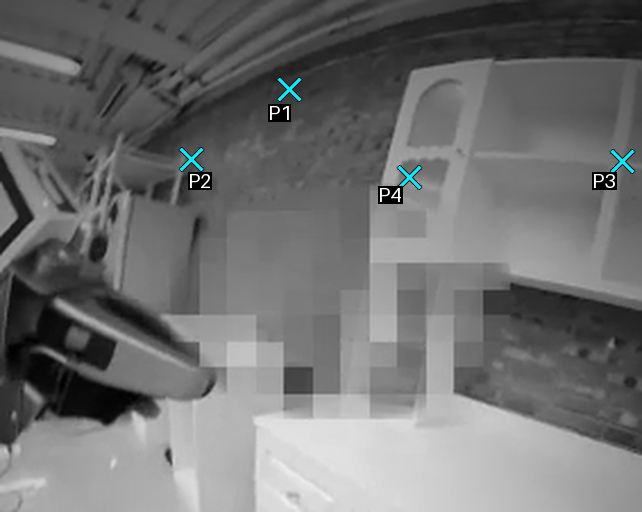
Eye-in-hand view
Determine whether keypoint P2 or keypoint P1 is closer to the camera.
Keypoint P1

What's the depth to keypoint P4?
43 in

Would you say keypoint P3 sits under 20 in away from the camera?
No

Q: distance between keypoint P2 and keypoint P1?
54 in

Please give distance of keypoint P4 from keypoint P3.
25 in

